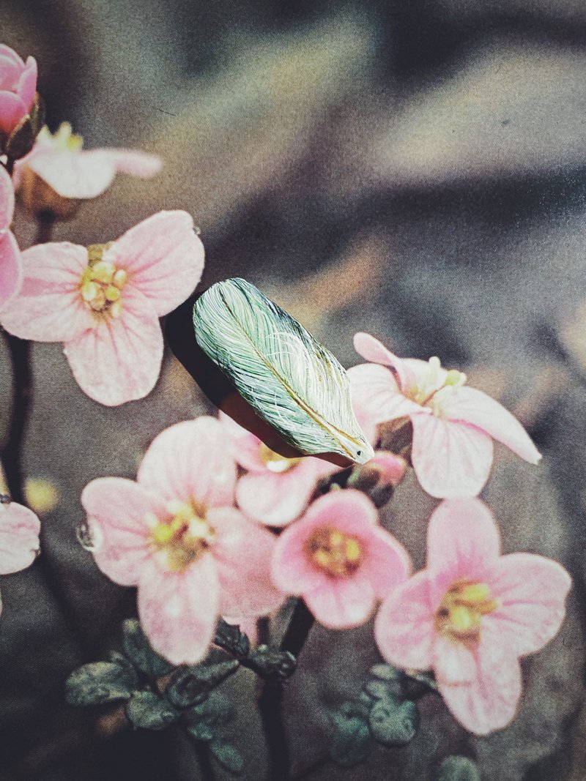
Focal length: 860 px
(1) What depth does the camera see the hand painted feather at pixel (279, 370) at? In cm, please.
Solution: 14.7
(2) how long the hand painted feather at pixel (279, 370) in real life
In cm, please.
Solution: 4.0
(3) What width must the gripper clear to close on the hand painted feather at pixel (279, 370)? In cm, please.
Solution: 1.6
